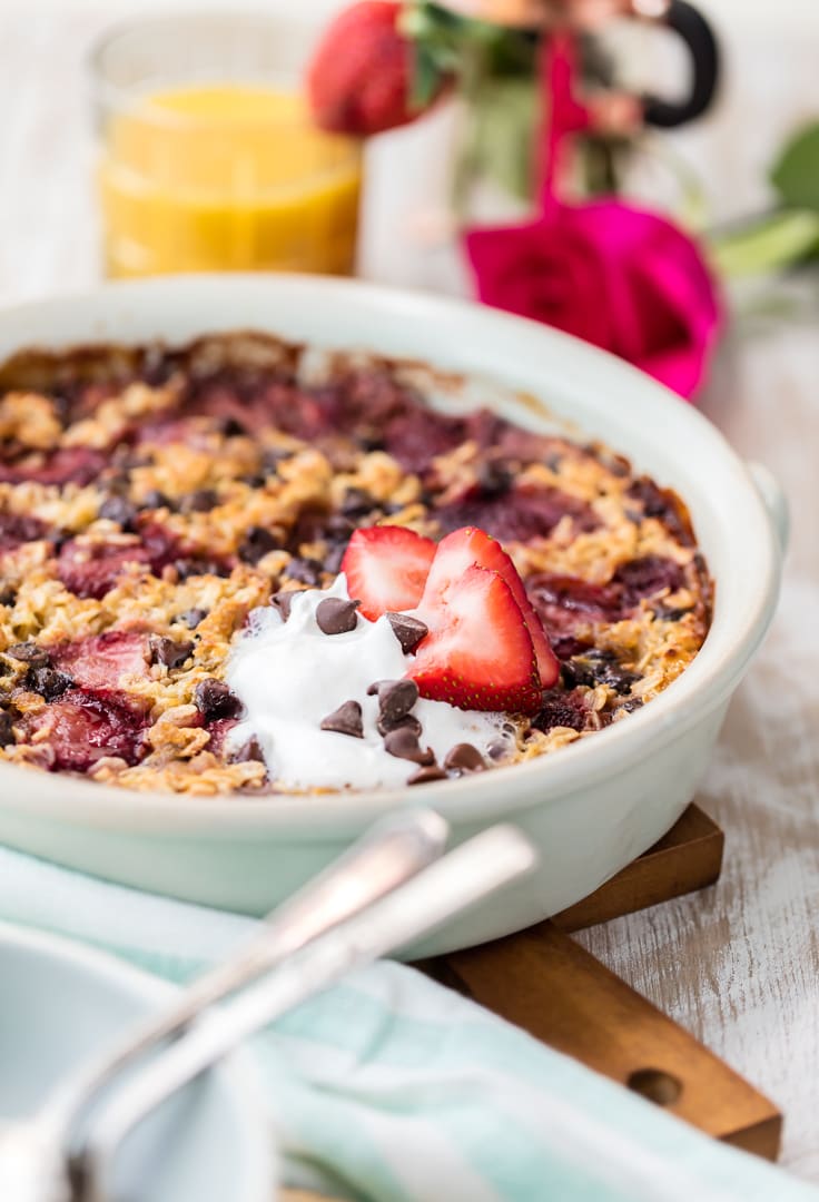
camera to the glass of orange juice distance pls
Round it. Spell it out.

Seventy-nine centimetres.

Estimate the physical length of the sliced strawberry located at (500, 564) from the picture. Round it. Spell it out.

Four centimetres.

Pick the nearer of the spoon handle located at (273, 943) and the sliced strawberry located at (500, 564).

The spoon handle.

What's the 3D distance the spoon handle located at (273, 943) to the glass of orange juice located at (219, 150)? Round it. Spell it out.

Forty centimetres.

